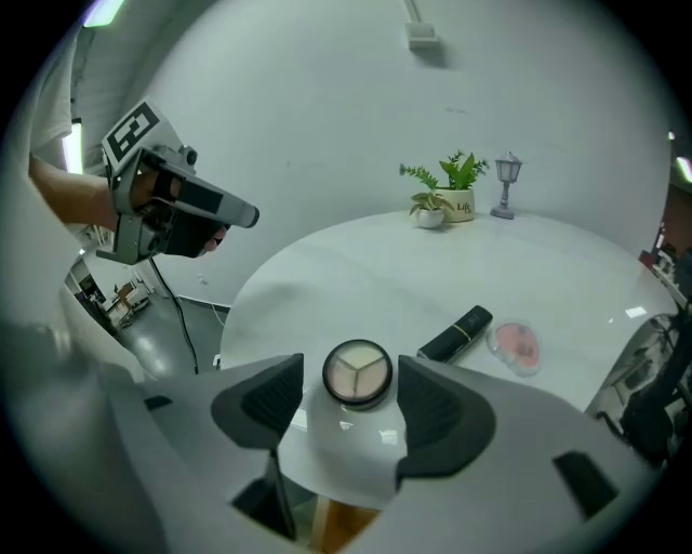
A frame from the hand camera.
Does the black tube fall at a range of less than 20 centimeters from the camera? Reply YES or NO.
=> YES
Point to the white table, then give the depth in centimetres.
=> <357, 286>, 21.5 centimeters
